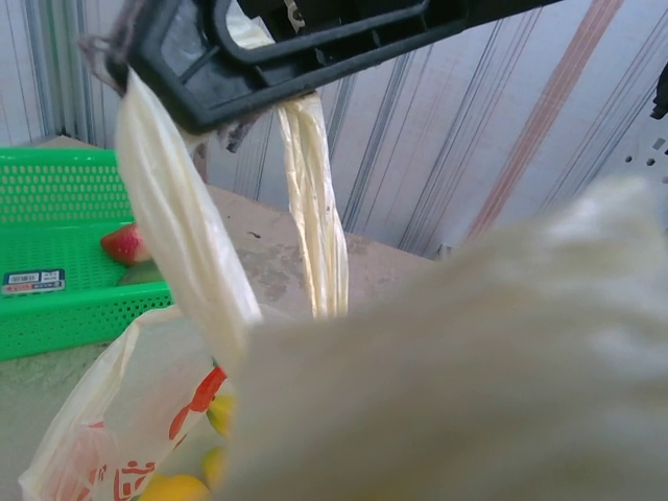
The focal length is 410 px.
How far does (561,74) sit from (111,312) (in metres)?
0.65

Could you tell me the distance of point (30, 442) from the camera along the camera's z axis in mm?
322

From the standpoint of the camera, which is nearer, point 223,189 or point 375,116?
point 375,116

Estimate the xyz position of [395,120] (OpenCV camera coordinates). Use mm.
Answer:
(105, -204, 652)

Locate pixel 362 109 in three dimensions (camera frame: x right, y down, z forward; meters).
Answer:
(0.053, -0.223, 0.653)

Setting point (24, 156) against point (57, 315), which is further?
point (24, 156)

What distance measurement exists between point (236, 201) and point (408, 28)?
622 mm

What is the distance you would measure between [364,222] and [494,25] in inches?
14.42

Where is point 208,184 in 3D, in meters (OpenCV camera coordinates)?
(-0.232, -0.121, 0.775)

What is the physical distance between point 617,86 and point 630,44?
5.2 centimetres

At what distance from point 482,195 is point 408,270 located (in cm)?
18.5

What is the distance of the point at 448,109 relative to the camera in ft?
2.06

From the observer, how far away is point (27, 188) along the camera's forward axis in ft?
1.57

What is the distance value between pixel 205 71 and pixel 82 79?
0.81 meters

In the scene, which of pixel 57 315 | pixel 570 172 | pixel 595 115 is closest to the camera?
pixel 57 315

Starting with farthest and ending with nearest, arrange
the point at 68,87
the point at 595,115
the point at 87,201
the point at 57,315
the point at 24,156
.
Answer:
1. the point at 68,87
2. the point at 595,115
3. the point at 87,201
4. the point at 24,156
5. the point at 57,315

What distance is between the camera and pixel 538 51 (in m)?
0.56

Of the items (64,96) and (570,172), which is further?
(64,96)

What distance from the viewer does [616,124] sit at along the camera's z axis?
1.947 ft

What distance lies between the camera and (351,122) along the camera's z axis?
66.7 centimetres

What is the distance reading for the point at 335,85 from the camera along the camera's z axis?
0.64 meters

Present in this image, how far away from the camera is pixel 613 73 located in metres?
0.56

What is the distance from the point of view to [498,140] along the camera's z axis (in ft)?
2.09
